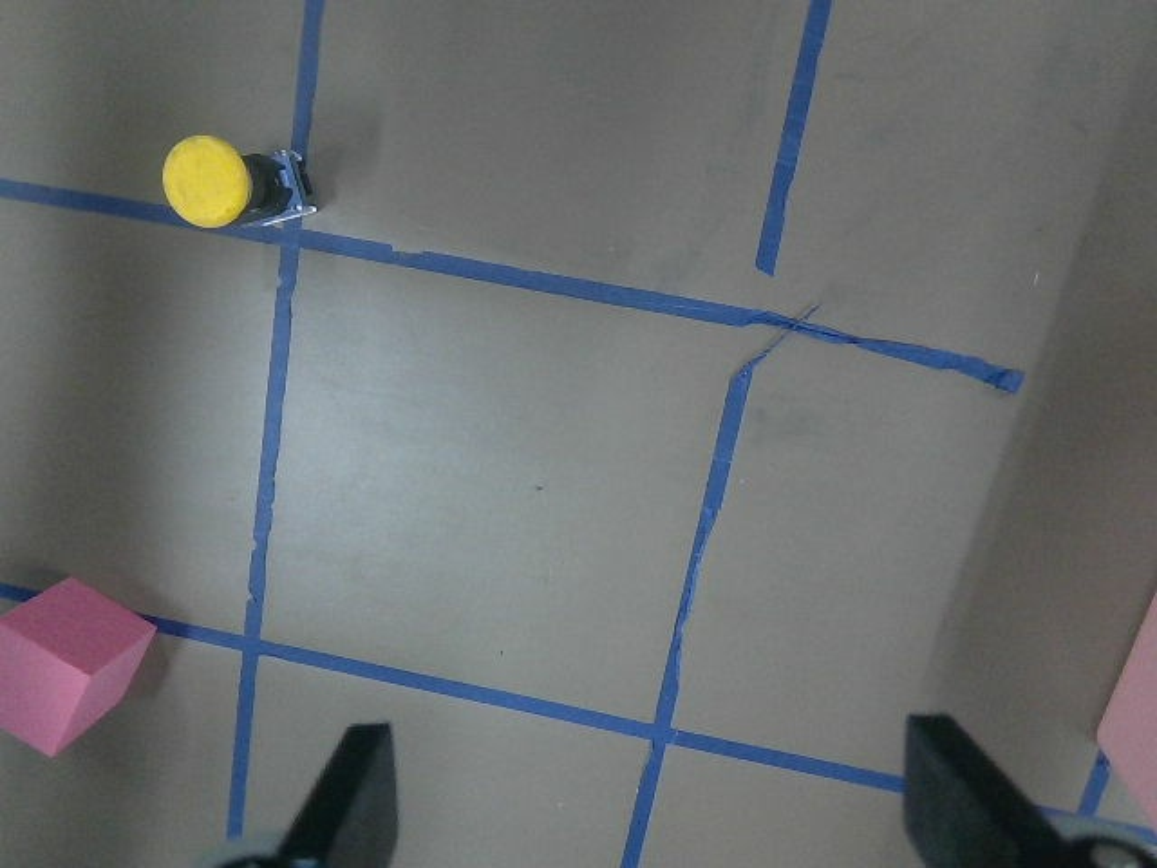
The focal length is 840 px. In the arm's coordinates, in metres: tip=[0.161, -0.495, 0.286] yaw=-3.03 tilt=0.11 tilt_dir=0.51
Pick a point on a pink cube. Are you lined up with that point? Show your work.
Pink cube: pixel (75, 646)
Where the gripper would land: (662, 466)
Error right in the picture ≈ -0.315 m
Error up in the picture ≈ -0.090 m
Picture right, in the arm's axes = (cos(yaw), sin(yaw)) = (cos(-3.03), sin(-3.03)) = (-0.994, -0.111)
Picture up, in the arm's axes = (-sin(yaw), cos(yaw)) = (0.111, -0.994)
Move = error right * picture right + error up * picture up = -0.315 * (-0.994, -0.111) + (-0.090) * (0.111, -0.994) = (0.303, 0.124) m
Goal = tip + move = (0.161, -0.495) + (0.303, 0.124) = (0.464, -0.371) m
Distance to move = sqrt(0.303^2 + 0.124^2) = 0.327 m
Lined up (within 0.02 m)? 0.327 >= 0.02, so no
